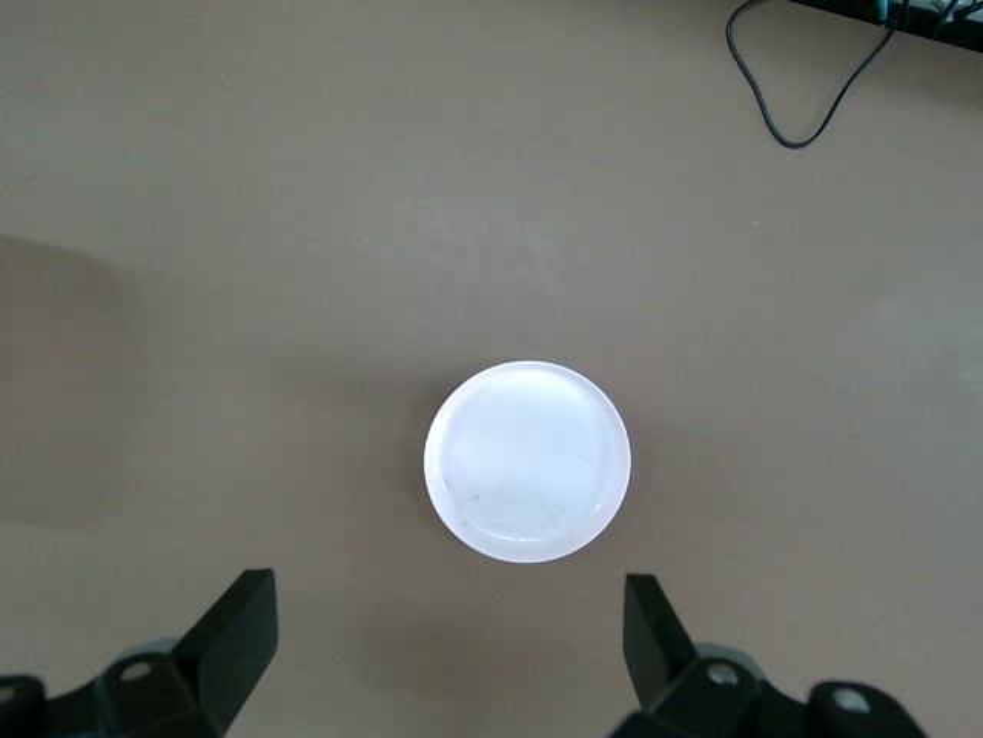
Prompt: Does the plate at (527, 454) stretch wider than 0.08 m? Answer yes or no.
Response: Yes.

